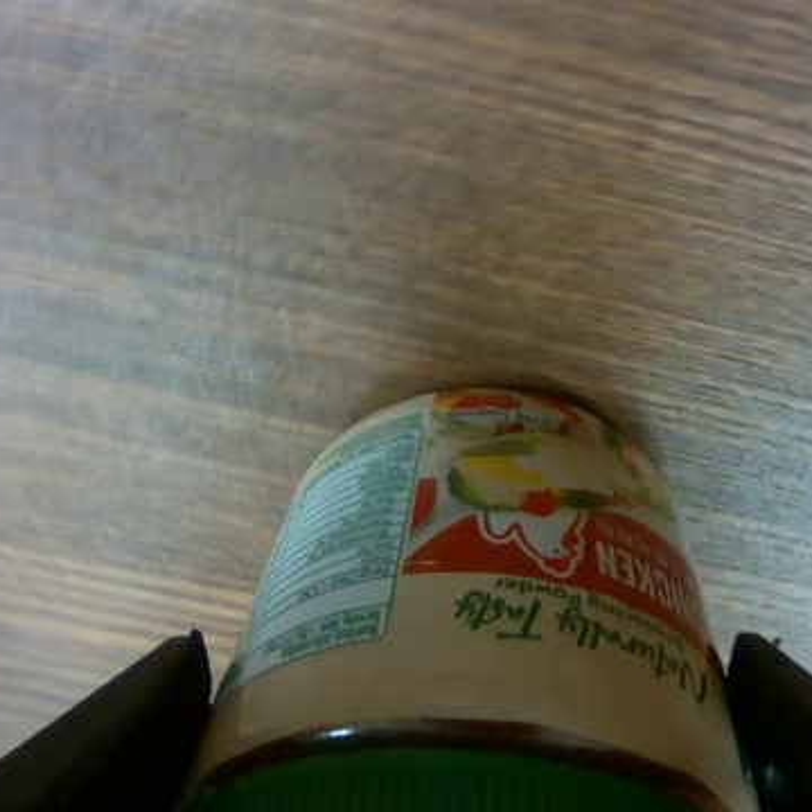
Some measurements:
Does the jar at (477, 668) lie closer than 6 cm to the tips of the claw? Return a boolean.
true
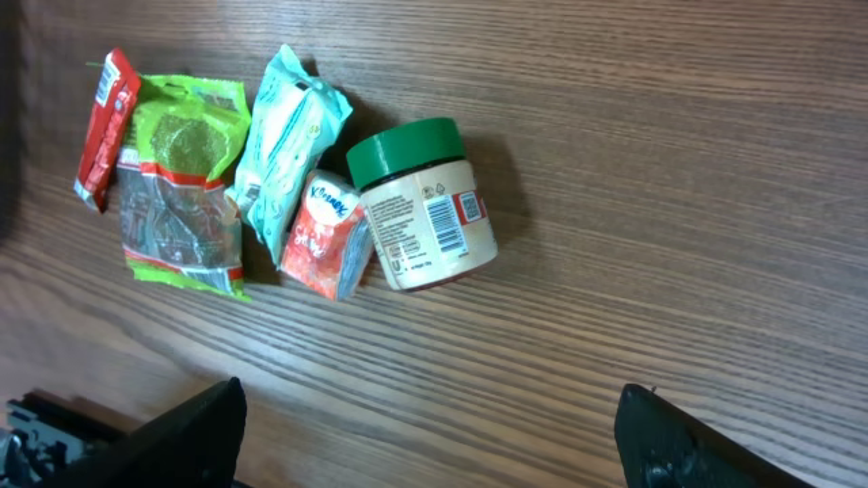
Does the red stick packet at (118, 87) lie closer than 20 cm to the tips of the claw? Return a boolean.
false
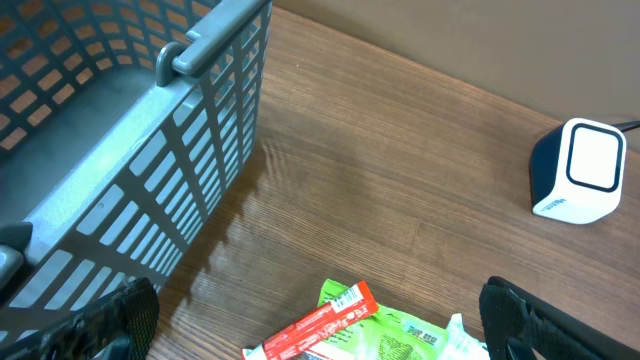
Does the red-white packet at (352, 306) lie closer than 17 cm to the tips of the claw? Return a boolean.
false
